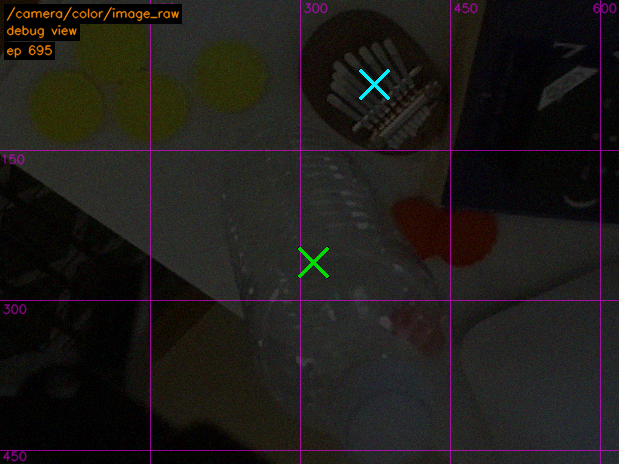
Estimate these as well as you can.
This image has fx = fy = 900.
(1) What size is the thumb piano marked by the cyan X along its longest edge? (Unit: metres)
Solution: I make the thumb piano marked by the cyan X about 0.073 m.
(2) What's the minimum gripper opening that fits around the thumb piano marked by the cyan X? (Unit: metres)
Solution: The thumb piano marked by the cyan X: about 0.051 m.
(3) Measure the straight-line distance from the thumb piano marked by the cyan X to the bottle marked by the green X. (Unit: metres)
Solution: Straight line: 0.135 m.
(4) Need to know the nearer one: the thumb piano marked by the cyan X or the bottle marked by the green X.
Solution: Should be the bottle.
